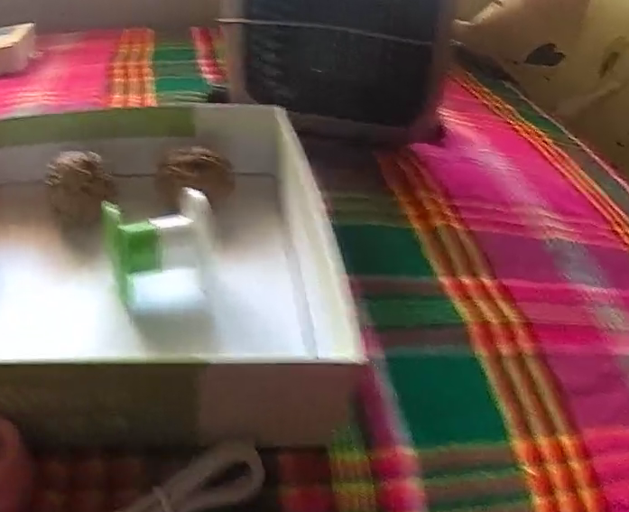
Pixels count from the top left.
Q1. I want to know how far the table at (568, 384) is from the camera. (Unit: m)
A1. 0.18

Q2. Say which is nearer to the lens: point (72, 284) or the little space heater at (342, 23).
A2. point (72, 284)

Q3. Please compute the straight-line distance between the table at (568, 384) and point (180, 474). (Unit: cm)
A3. 14

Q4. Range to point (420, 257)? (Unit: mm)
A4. 224

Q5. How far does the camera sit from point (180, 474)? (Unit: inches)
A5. 5

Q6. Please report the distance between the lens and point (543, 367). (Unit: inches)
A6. 7

